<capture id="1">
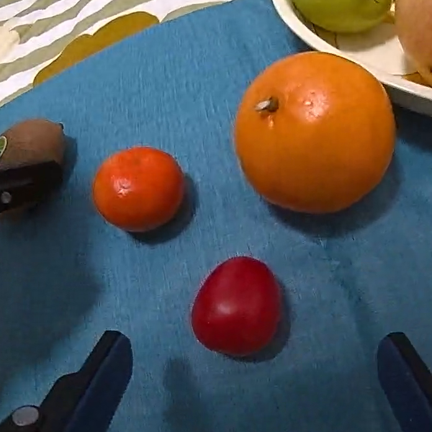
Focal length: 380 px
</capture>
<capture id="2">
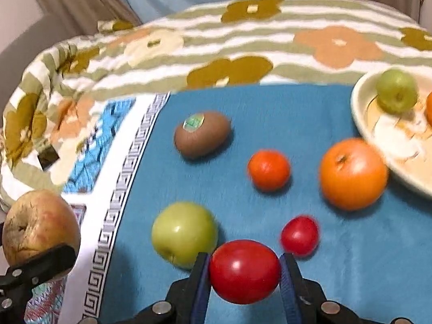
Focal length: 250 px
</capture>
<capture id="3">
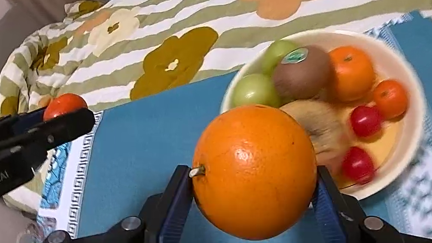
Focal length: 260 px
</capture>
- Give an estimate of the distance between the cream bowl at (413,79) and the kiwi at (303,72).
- 11.5 cm
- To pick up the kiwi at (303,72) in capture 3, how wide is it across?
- 5.3 cm
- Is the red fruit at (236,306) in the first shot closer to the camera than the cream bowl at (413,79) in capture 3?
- Yes
